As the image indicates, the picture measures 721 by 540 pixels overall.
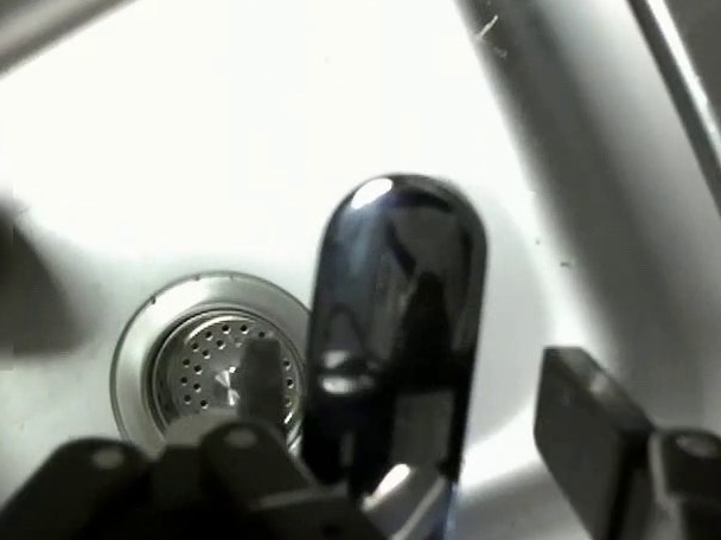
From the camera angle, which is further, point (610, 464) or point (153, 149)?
point (153, 149)

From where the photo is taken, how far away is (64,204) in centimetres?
45.4

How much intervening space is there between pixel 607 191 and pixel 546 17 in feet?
0.273

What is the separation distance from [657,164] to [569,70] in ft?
0.226

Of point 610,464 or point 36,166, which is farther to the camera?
point 36,166

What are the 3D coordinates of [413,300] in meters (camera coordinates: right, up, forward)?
(0.008, -0.005, 0.139)

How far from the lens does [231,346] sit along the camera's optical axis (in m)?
0.457

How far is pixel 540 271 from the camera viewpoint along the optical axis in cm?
43.0

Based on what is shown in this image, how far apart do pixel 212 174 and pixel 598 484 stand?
337 mm

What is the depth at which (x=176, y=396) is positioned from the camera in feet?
1.510

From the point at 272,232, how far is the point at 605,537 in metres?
0.326

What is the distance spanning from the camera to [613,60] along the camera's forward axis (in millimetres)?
334

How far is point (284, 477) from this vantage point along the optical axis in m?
0.113

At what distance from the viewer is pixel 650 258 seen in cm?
39.7

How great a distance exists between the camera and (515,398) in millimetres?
432

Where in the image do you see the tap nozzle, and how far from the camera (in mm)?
(403, 289), 138 mm

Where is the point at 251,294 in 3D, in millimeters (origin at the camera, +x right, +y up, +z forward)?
(-57, -13, 454)

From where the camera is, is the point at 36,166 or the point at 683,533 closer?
the point at 683,533
